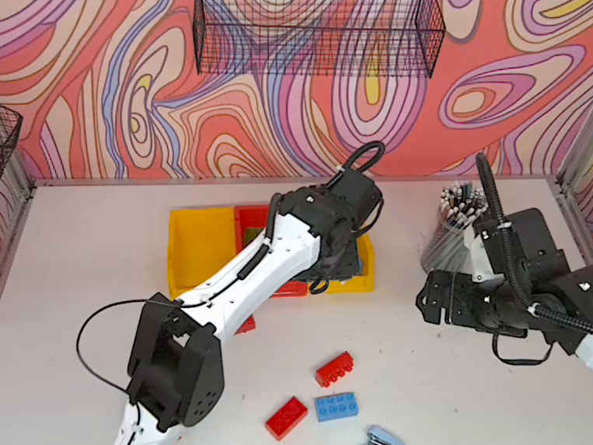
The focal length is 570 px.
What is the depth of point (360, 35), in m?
1.049
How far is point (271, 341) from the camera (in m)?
1.012
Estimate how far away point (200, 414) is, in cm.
61.9
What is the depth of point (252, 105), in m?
1.156
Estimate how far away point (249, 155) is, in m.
1.245
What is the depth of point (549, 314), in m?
0.532
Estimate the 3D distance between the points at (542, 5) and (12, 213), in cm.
112.5
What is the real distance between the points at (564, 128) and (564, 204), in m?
0.166
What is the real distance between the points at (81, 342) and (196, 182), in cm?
73.6
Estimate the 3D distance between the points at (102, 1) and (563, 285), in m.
0.850
